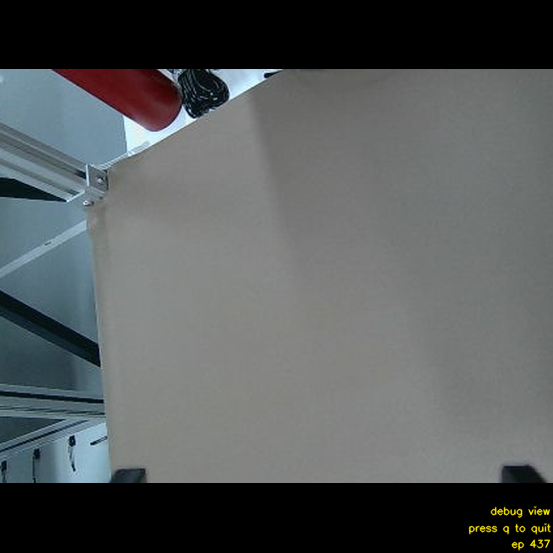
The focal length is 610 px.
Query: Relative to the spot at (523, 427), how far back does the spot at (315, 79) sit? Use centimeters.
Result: 13.8 cm
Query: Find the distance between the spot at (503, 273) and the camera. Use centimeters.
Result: 40.5 cm
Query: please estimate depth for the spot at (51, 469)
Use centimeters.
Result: 149.6 cm
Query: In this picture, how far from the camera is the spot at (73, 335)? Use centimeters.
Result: 138.7 cm
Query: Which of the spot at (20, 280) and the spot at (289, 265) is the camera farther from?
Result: The spot at (20, 280)
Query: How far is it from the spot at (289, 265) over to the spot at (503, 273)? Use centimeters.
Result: 16.2 cm
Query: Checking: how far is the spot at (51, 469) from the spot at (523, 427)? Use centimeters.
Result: 137.3 cm
